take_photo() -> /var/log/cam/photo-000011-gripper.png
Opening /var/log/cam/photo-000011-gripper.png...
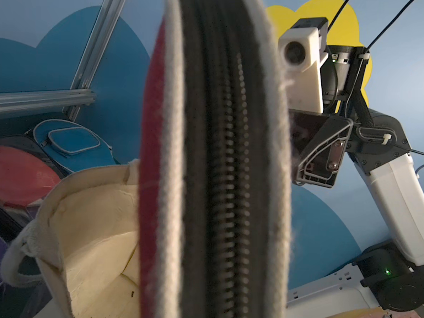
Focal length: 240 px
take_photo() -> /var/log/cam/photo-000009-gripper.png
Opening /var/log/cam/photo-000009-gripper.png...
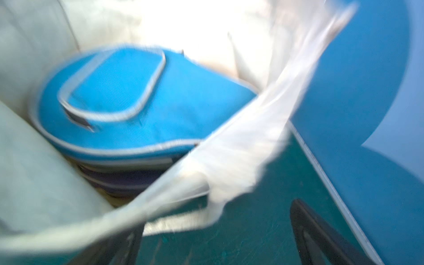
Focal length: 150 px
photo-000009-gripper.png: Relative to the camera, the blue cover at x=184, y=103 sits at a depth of 19.2 centimeters.
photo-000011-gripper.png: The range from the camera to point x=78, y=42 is 63.7 centimeters.
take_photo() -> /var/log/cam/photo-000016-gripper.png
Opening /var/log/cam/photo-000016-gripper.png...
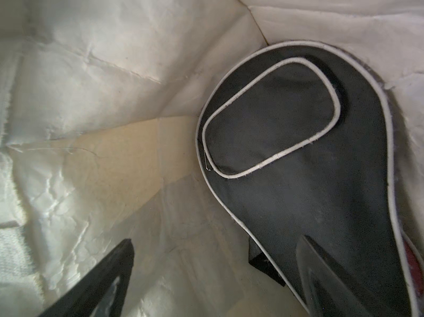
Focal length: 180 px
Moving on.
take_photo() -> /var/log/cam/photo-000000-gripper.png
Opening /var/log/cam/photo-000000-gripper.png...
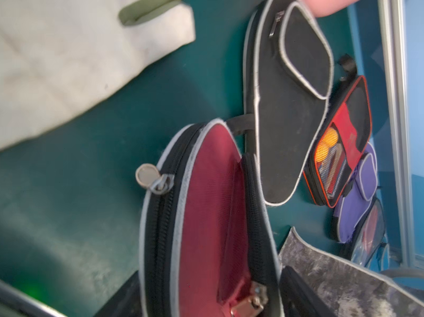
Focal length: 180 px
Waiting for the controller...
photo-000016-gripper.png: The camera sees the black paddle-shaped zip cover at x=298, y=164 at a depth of 18.7 centimeters.
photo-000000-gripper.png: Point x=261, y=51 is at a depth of 21.9 centimeters.
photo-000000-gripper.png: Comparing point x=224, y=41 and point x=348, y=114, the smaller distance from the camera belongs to point x=224, y=41.
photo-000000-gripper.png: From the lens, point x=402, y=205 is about 57.5 centimeters away.
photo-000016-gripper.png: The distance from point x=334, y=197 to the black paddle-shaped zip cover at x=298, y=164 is 4.1 centimeters.
